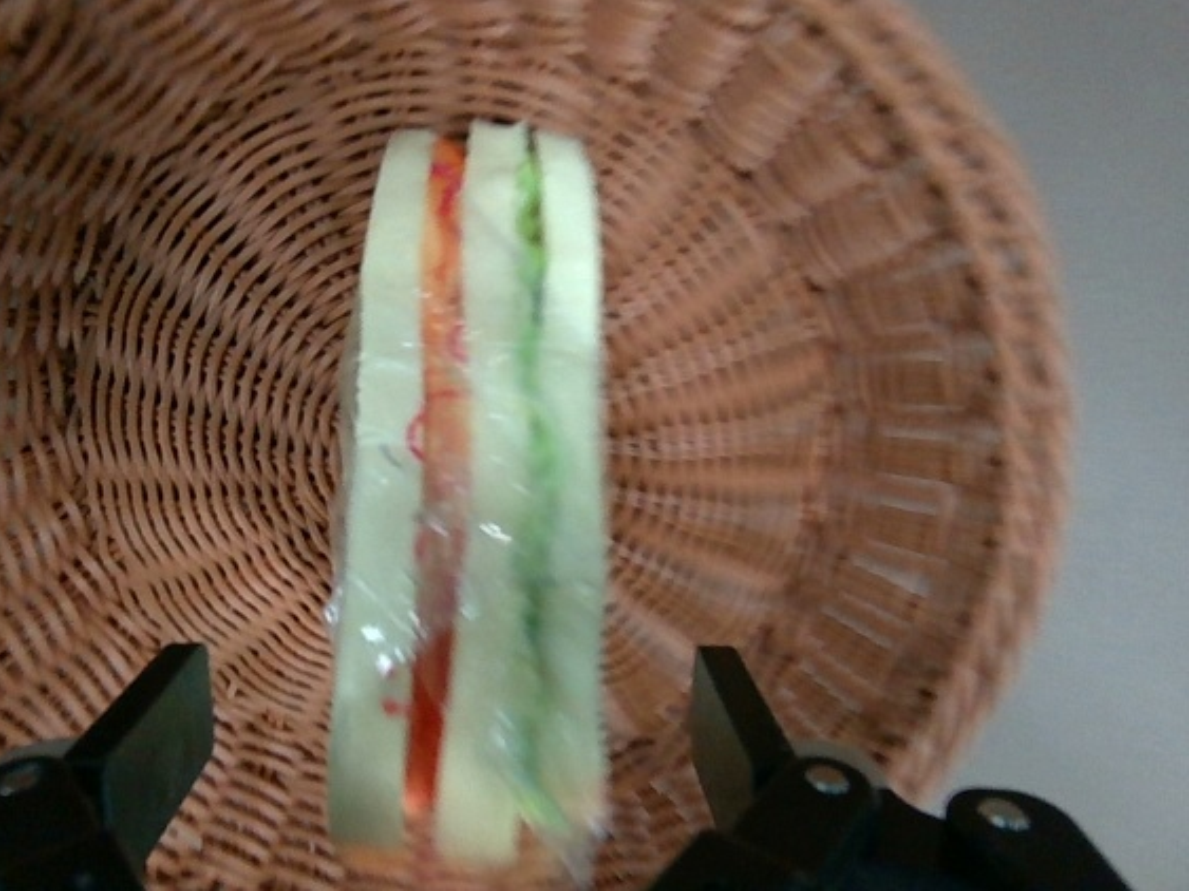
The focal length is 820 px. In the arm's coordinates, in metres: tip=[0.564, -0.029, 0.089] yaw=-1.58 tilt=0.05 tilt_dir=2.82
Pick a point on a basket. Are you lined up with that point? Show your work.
Basket: pixel (102, 210)
Spot straight below the gripper: (458, 657)
Gap right in the picture ≈ -0.098 m
Gap up in the picture ≈ 0.088 m
Picture right, in the arm's axes = (cos(yaw), sin(yaw)) = (cos(-1.58), sin(-1.58)) = (-0.009, -1.000)
Picture up, in the arm's axes = (-sin(yaw), cos(yaw)) = (1.000, -0.009)
Move = gap right × picture right + gap up × picture up = -0.098 × (-0.009, -1.000) + 0.088 × (1.000, -0.009) = (0.089, 0.097) m
Goal = tip + move = (0.564, -0.029) + (0.089, 0.097) = (0.653, 0.068) m
Distance to move = √(0.089² + 0.097²) = 0.132 m
Lined up (within 0.02 m)? 0.132 ≥ 0.02, so no
